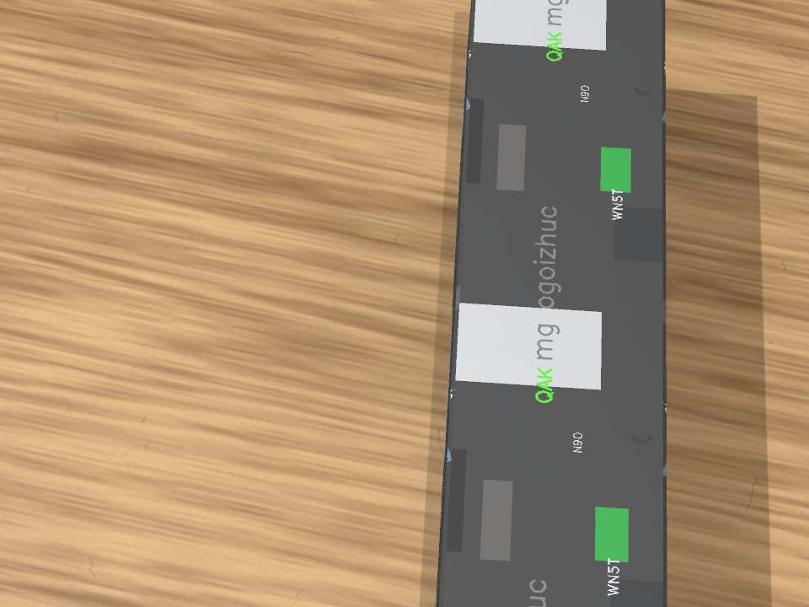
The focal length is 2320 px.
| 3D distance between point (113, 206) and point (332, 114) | 5.6 centimeters |
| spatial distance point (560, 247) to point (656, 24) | 6.3 centimeters |
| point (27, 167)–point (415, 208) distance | 8.9 centimeters |
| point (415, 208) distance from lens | 52.6 centimeters |
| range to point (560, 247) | 47.5 centimeters |
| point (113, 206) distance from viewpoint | 52.4 centimeters |
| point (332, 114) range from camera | 54.0 centimeters |
